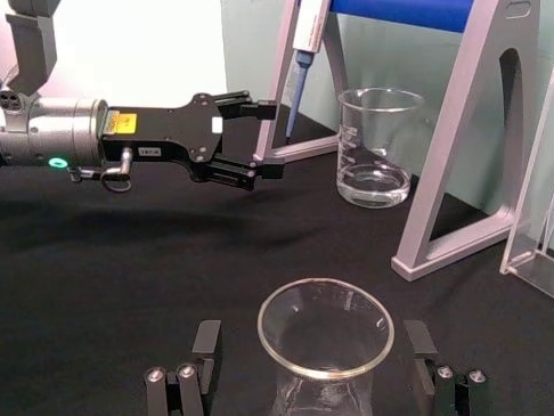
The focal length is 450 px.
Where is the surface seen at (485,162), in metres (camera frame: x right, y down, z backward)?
(0.226, -0.049, -0.477)

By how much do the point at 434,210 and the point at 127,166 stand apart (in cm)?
25.2

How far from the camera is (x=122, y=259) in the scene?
17.02 inches

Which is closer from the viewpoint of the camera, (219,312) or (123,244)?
(219,312)

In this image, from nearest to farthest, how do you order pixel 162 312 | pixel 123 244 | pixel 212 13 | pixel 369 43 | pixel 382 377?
pixel 382 377 < pixel 162 312 < pixel 123 244 < pixel 369 43 < pixel 212 13

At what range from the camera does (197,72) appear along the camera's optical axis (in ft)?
3.506

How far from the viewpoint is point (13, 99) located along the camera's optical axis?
333mm

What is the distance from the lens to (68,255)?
1.447 feet

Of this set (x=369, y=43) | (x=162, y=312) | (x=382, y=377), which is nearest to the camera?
(x=382, y=377)

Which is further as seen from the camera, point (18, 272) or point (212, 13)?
point (212, 13)

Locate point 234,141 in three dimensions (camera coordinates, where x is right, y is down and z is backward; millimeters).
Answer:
(-66, -103, -695)

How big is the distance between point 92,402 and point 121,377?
2.3 centimetres

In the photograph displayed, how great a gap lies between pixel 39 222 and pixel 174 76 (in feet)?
2.117

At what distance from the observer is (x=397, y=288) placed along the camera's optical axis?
0.384m

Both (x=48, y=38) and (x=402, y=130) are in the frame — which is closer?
(x=48, y=38)

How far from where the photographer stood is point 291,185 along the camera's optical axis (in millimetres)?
557

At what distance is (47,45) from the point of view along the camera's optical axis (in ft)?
0.995

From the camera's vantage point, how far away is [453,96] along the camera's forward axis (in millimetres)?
340

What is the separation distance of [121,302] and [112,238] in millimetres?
105

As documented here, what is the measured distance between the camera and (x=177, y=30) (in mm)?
1004

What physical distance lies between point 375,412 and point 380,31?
46.4 cm

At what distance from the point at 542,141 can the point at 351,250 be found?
0.188 meters

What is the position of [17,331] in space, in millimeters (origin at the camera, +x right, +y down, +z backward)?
(-200, 95, -355)
